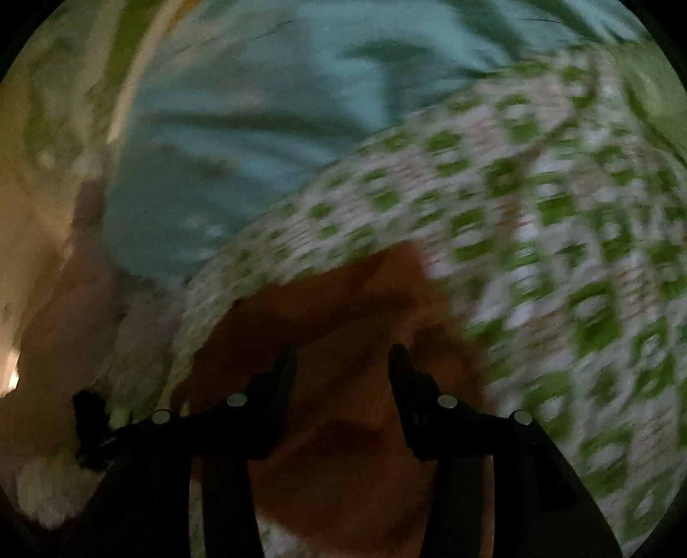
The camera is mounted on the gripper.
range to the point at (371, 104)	22.2 cm.
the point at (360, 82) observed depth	20.1 cm.
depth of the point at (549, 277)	13.5 cm.
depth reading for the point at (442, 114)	19.4 cm.
